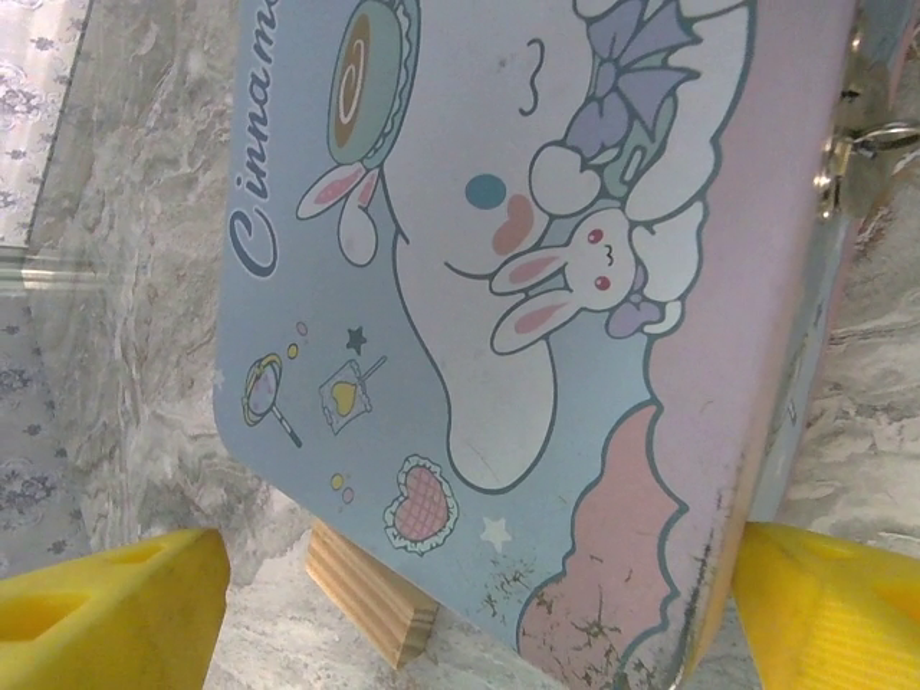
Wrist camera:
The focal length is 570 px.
[request] How far do I need to slide sideways to line up with the tan wooden block in mm?
[reply] left 39 mm
[request] What distance is the pastel tin box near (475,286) from the robot's fingertips in mm?
[reply] 45 mm
[request] how far forward must the claw go to be level with the tan wooden block
I need it in mm.
[reply] 78 mm
[request] How far do you have to raise or lower the gripper, in its own frame, to point straight at the tan wooden block in mm?
[reply] down 101 mm
